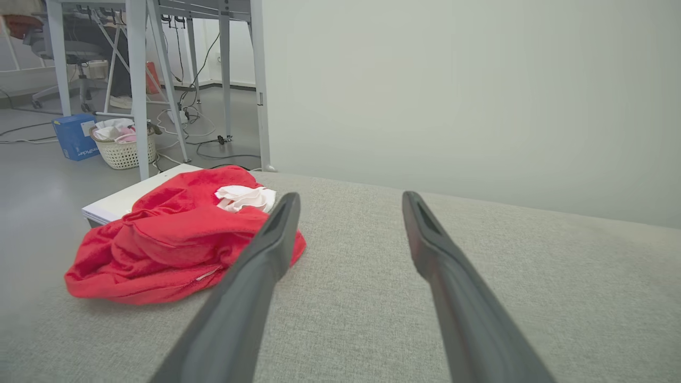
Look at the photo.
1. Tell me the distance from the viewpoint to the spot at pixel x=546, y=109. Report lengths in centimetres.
around 55.4 centimetres
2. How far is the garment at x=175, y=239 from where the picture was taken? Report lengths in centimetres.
around 22.0 centimetres
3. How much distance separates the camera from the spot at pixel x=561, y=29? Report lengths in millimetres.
around 483 millimetres
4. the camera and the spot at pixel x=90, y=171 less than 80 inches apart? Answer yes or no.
yes
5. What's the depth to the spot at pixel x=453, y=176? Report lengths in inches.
around 26.4 inches
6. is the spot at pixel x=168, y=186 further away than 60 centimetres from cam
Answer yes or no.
no
